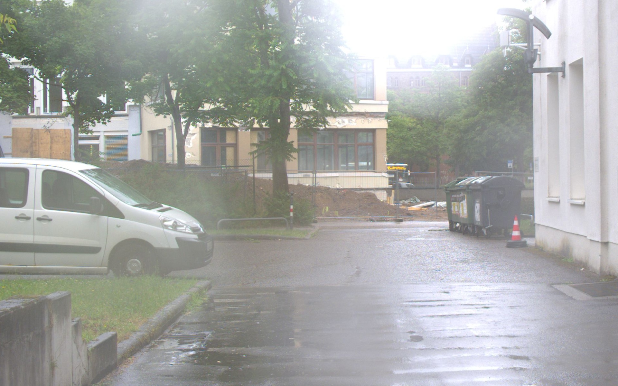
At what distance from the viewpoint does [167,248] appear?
15860 millimetres

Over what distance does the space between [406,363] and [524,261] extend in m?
10.4

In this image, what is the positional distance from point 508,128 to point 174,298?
61010mm

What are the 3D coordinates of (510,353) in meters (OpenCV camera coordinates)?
(1.83, 1.47, 9.91)

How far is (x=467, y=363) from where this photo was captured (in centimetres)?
934

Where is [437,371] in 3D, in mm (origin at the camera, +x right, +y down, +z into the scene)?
(1090, 1508, 9197)

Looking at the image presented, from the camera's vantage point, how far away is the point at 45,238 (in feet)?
52.3

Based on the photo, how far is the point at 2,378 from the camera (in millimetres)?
6144

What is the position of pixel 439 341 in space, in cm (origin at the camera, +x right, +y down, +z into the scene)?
(128, 146, 1065)

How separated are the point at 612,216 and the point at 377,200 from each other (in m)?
37.3

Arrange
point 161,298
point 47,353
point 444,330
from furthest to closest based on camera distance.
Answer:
point 161,298
point 444,330
point 47,353

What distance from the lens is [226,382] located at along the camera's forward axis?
28.8ft

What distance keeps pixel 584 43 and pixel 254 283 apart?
660cm

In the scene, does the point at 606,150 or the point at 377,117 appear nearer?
the point at 606,150

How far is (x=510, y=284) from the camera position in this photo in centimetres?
1520

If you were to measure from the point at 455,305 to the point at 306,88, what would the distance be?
62.1 feet

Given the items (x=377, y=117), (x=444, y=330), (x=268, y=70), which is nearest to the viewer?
(x=444, y=330)

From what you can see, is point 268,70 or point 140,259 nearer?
point 140,259

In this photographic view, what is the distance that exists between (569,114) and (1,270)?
9.74m

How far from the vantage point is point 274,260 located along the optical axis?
67.0 feet

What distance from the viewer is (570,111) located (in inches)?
748

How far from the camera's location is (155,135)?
64403 mm

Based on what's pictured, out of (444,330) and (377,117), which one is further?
(377,117)
